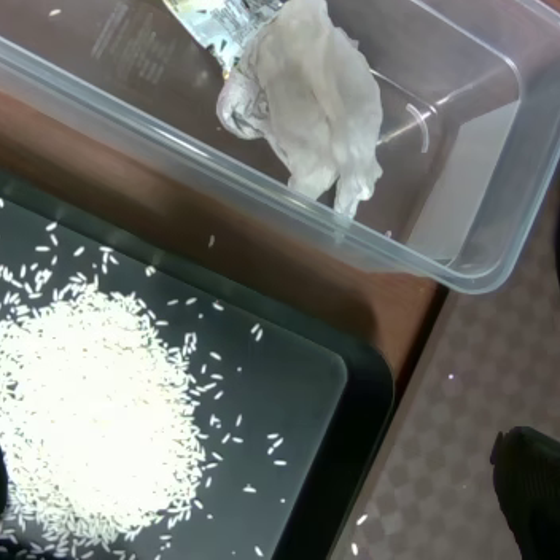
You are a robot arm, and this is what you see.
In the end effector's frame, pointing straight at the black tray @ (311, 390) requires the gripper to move down.
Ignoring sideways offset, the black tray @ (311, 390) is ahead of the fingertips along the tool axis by 16.7 cm.
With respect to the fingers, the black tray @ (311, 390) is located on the right.
